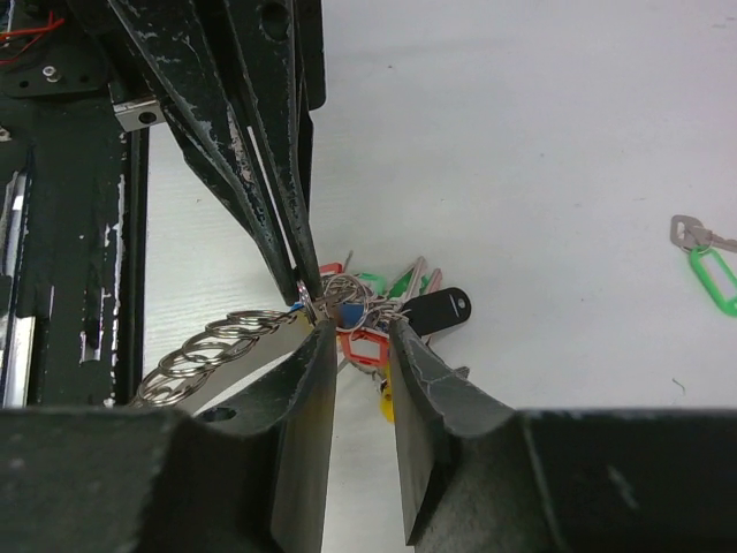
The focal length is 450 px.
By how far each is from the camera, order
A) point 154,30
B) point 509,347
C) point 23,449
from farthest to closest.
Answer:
point 509,347
point 154,30
point 23,449

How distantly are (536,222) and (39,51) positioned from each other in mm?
362

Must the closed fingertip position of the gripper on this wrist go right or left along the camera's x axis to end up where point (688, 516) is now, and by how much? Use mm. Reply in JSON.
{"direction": "right", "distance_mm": 23}

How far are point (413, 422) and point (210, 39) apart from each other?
0.351 feet

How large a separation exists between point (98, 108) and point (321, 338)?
0.289 meters

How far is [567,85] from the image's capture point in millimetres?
330

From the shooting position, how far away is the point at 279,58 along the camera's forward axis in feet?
0.394

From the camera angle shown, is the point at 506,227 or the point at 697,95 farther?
the point at 697,95

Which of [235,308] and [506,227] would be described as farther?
[506,227]

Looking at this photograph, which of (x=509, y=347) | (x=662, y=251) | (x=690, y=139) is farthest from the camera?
(x=690, y=139)

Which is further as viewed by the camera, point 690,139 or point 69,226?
point 690,139

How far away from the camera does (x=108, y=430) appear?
0.033m

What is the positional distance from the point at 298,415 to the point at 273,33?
0.099 meters

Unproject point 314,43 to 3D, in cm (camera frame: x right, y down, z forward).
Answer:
(-1.9, -8.2, 15.6)

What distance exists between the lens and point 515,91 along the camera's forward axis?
0.327 m

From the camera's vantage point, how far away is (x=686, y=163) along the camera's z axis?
0.311 metres

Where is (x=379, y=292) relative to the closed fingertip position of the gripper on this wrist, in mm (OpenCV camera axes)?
(9, -8, 123)

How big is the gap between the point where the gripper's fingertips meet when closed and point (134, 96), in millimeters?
119

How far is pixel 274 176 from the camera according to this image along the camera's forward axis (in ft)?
0.426

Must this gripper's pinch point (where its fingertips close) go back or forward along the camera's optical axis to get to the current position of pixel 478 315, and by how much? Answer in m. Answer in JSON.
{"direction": "forward", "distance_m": 0.121}

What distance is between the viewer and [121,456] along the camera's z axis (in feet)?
0.104

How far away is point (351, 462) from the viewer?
24.0 centimetres

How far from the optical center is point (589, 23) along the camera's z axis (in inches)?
13.84

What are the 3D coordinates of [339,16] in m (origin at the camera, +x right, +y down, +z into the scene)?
(-0.023, -0.203, 0.347)

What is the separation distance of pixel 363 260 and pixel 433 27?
0.203m

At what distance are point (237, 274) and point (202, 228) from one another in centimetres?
4.0

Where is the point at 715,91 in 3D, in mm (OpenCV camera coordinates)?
(260, -139, 333)
